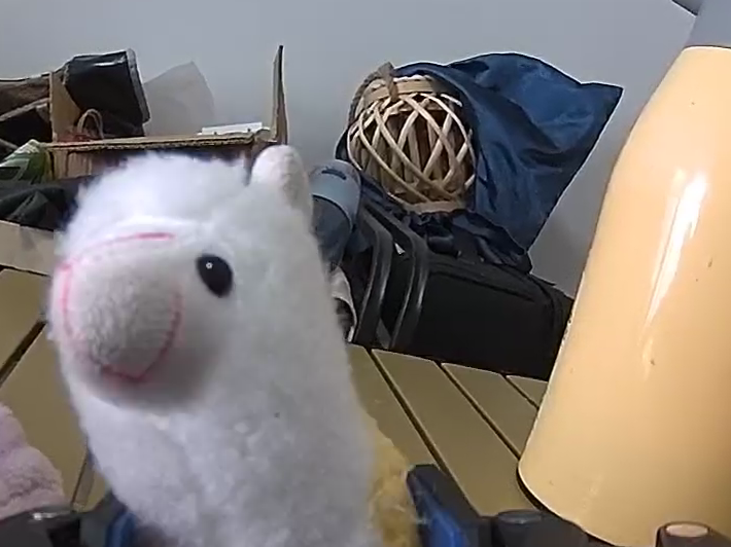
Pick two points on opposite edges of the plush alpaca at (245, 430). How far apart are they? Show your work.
Physical size ≈ 3.9 cm
Edge pixels: (105, 477), (355, 394)
Size in the image = sqrt((355 - 105)^2 + (477 - 394)^2) = 263 px
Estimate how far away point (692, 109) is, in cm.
32.3
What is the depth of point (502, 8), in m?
1.12
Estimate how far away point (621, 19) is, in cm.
114.6
